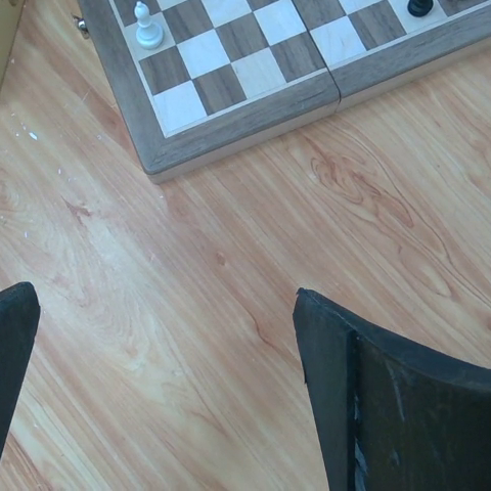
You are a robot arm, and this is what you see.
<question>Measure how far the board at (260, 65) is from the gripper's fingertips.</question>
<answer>Looks like 22.1 cm.</answer>
